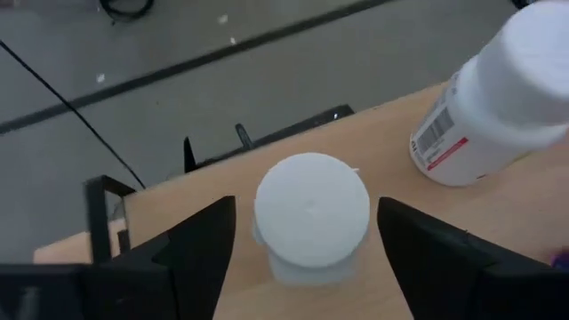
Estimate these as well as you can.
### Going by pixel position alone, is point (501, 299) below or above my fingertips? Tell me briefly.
In the photo, point (501, 299) is below the fingertips.

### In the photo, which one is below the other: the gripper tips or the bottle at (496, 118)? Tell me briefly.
The gripper tips appear below the bottle at (496, 118) in the photo.

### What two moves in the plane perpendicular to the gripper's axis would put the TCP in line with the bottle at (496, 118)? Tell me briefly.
Move 7.6 centimeters to the right and 3.2 centimeters up.

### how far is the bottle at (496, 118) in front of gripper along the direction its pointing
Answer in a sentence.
Along the tool axis, the bottle at (496, 118) sits beyond the tool tip by 2.0 centimeters.

